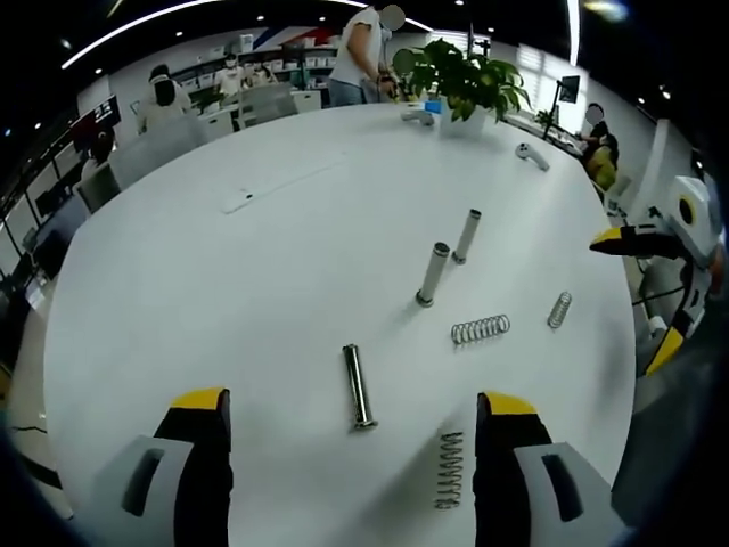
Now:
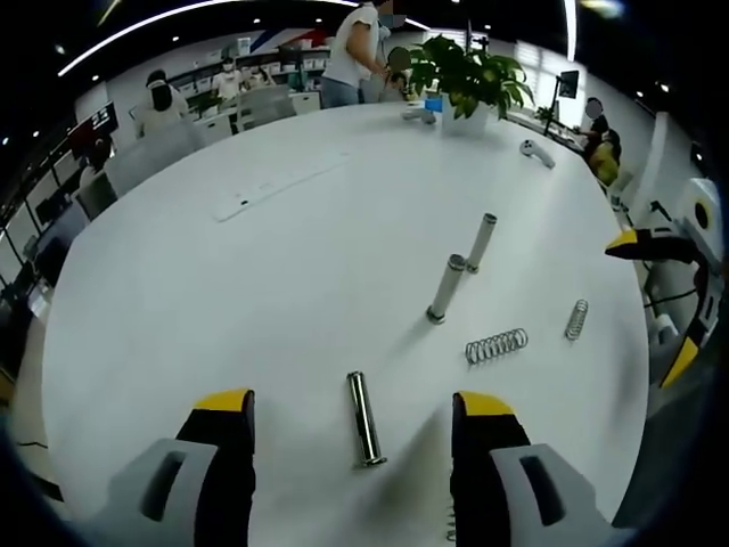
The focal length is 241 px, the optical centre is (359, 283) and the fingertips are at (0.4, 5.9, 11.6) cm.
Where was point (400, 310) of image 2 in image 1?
[390, 295]
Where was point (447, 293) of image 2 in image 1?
[434, 278]
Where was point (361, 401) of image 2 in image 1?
[356, 369]
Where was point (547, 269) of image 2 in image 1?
[533, 263]
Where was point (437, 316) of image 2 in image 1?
[426, 299]
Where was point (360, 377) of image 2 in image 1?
[355, 349]
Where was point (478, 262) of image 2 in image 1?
[465, 254]
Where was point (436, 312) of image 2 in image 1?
[425, 296]
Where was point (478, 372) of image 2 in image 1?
[464, 352]
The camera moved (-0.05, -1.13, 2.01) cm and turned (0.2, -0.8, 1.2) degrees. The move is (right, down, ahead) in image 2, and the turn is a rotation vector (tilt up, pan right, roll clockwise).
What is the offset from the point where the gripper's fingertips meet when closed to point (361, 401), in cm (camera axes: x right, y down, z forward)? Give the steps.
Match in image 1: (356, 369)
Lens distortion: too large to triangulate
Depth by eye ≈ 12.7 cm
Right of the camera ≈ 0.2 cm
Down from the camera ≈ 6.8 cm
Offset = (right, down, depth) − fingertips = (0.2, 6.8, 12.7) − (0.4, 5.9, 11.6) = (-0.2, 0.9, 1.1) cm
Between the fingers? maybe
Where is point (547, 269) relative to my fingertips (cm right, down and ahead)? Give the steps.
Match in image 1: (533, 263)
Lens distortion: too large to triangulate
Depth by eye ≈ 21.1 cm
Right of the camera ≈ 21.3 cm
Down from the camera ≈ -1.6 cm
Offset = (right, down, depth) − fingertips = (21.3, -1.6, 21.1) − (0.4, 5.9, 11.6) = (20.9, -7.5, 9.5) cm
Between the fingers? no
